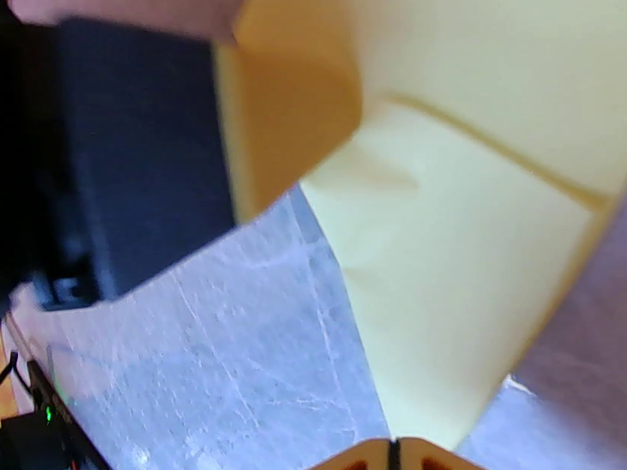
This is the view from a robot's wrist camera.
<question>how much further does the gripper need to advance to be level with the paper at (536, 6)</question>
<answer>0.050 m</answer>
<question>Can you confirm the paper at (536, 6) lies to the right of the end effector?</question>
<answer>yes</answer>
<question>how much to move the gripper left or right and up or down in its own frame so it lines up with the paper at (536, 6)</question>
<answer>right by 0.030 m, up by 0.074 m</answer>
